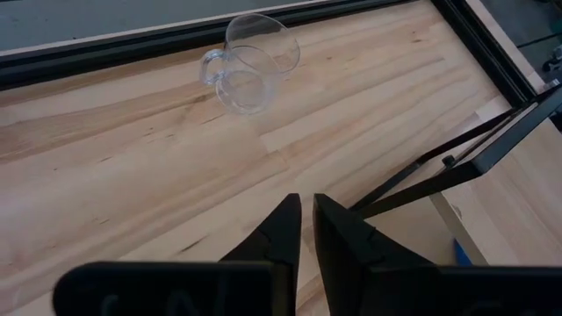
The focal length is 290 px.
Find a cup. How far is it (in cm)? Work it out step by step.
Position in the image: (258, 56)
Edge pixels: (221, 100), (281, 23)
Size in the image = sqrt((281 - 221)^2 + (100 - 23)^2) = 98 px
Actual size ≈ 10.6 cm
Depth = focal length * actual size / size in the image = 290 * 10.6 / 98 = 31.4 cm
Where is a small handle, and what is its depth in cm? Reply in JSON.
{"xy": [215, 53], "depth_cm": 25.2}
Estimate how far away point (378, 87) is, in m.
0.429
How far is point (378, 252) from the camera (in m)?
0.063
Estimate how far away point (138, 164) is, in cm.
26.7
